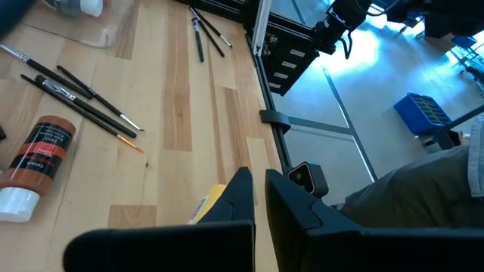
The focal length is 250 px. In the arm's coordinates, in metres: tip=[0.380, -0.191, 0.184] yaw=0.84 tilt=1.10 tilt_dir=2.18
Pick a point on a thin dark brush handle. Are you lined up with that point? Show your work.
Thin dark brush handle: pixel (34, 64)
Spot straight below the gripper: (174, 270)
Gap right in the image ≈ -0.212 m
Gap up in the image ≈ 0.203 m
Image right, in the arm's axes = (cos(yaw), sin(yaw)) = (cos(0.84), sin(0.84)) = (0.667, 0.745)
Image up, in the arm's axes = (-sin(yaw), cos(yaw)) = (-0.745, 0.667)
Move = gap right * image right + gap up * image up = -0.212 * (0.667, 0.745) + 0.203 * (-0.745, 0.667) = (-0.293, -0.023) m
Goal = tip + move = (0.380, -0.191) + (-0.293, -0.023) = (0.087, -0.214) m
Length of the move = sqrt((-0.293)^2 + (-0.023)^2) = 0.294 m
Lined up (within 0.02 m)? 0.294 >= 0.02, so no
